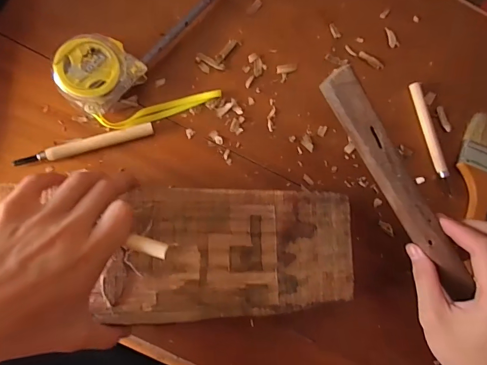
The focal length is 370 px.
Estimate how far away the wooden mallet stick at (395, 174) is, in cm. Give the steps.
Edge pixels: (332, 72), (465, 300)
Actual size ~ 22.1 cm
Size in the image = sqrt((465 - 332)**2 + (300 - 72)**2) = 264 px
Depth = focal length * actual size / size in the image = 370 * 22.1 / 264 = 31.0 cm
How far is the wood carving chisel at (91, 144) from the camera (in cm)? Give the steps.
Edge pixels: (13, 165), (153, 126)
Actual size ~ 13.7 cm
Size in the image = sqrt((153 - 13)**2 + (165 - 126)**2) = 145 px
Depth = focal length * actual size / size in the image = 370 * 13.7 / 145 = 35.0 cm
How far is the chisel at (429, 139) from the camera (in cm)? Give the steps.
Edge pixels: (413, 82), (449, 196)
Actual size ~ 12.9 cm
Size in the image = sqrt((449 - 413)**2 + (196 - 82)**2) = 120 px
Depth = focal length * actual size / size in the image = 370 * 12.9 / 120 = 39.8 cm
